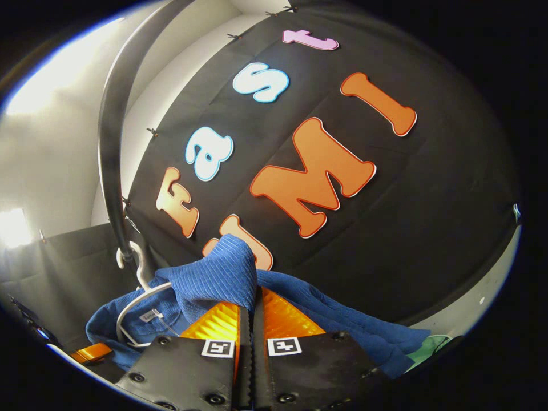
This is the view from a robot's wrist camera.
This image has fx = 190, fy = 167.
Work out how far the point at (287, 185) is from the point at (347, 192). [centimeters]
20.7 cm
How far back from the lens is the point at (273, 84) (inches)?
22.3 in
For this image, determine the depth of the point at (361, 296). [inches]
26.2 in
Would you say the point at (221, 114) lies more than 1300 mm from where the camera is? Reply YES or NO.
NO
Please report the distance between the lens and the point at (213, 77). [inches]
25.0 in
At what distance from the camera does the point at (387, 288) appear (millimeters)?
632 mm
